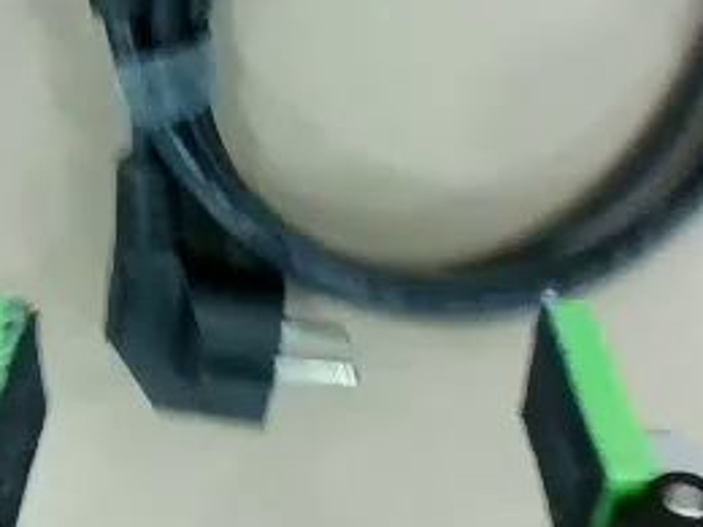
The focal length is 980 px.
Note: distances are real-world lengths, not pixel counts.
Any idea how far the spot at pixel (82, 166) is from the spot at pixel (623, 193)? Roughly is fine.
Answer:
Approx. 12 centimetres.
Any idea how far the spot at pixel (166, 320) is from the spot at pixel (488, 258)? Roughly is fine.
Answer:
Approx. 8 centimetres.
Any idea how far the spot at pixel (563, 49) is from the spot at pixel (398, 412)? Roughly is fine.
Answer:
Approx. 10 centimetres.
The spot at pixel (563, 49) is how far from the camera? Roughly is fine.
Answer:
Approx. 21 centimetres.
